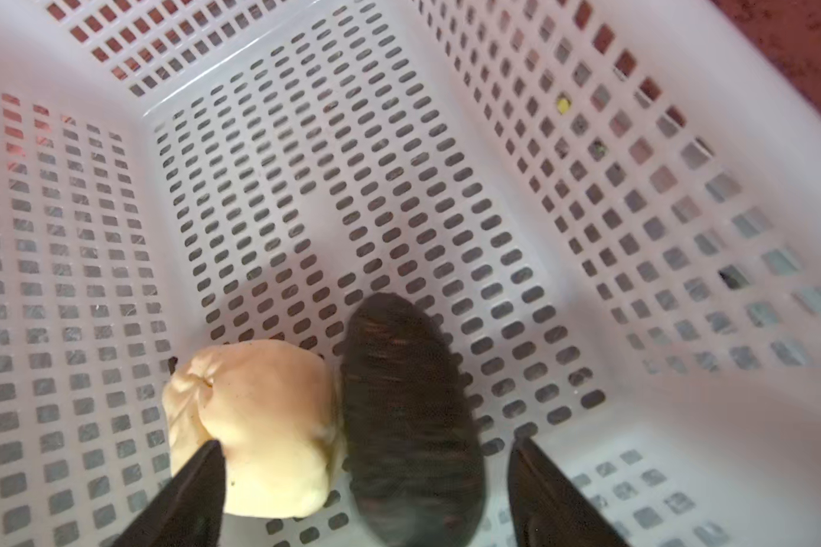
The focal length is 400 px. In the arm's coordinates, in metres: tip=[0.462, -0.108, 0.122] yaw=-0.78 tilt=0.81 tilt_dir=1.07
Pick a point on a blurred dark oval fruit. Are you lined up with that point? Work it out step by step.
Blurred dark oval fruit: pixel (409, 432)
Going straight down, the gripper lands at: (400, 439)
Gap right in the picture ≈ 0.003 m
Gap up in the picture ≈ 0.001 m
Picture right, in the arm's axes = (cos(yaw), sin(yaw)) = (cos(-0.78), sin(-0.78)) = (0.711, -0.703)
Picture up, in the arm's axes = (-sin(yaw), cos(yaw)) = (0.703, 0.711)
Move = gap right × picture right + gap up × picture up = 0.003 × (0.711, -0.703) + 0.001 × (0.703, 0.711) = (0.003, -0.001) m
Goal = tip + move = (0.462, -0.108) + (0.003, -0.001) = (0.465, -0.109) m
Length of the move = √(0.003² + (-0.001)²) = 0.003 m
Lined up (within 0.02 m)? 0.003 < 0.02, so yes
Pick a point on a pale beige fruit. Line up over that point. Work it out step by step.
Pale beige fruit: pixel (260, 419)
Going straight down, the gripper lands at: (400, 439)
Gap right in the picture ≈ -0.054 m
Gap up in the picture ≈ 0.004 m
Picture right, in the arm's axes = (cos(yaw), sin(yaw)) = (cos(-0.78), sin(-0.78)) = (0.711, -0.703)
Picture up, in the arm's axes = (-sin(yaw), cos(yaw)) = (0.703, 0.711)
Move = gap right × picture right + gap up × picture up = -0.054 × (0.711, -0.703) + 0.004 × (0.703, 0.711) = (-0.036, 0.041) m
Goal = tip + move = (0.462, -0.108) + (-0.036, 0.041) = (0.426, -0.067) m
Length of the move = √((-0.036)² + 0.041²) = 0.055 m
Lined up already (within 0.02 m)? 0.055 ≥ 0.02, so no
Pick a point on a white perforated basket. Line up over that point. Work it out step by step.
White perforated basket: pixel (230, 14)
Going straight down, the gripper lands at: (400, 439)
Gap right in the picture ≈ -0.108 m
Gap up in the picture ≈ 0.222 m
Picture right, in the arm's axes = (cos(yaw), sin(yaw)) = (cos(-0.78), sin(-0.78)) = (0.711, -0.703)
Picture up, in the arm's axes = (-sin(yaw), cos(yaw)) = (0.703, 0.711)
Move = gap right × picture right + gap up × picture up = -0.108 × (0.711, -0.703) + 0.222 × (0.703, 0.711) = (0.079, 0.234) m
Goal = tip + move = (0.462, -0.108) + (0.079, 0.234) = (0.541, 0.126) m
Length of the move = √(0.079² + 0.234²) = 0.247 m
Lined up already (within 0.02 m)? 0.247 ≥ 0.02, so no
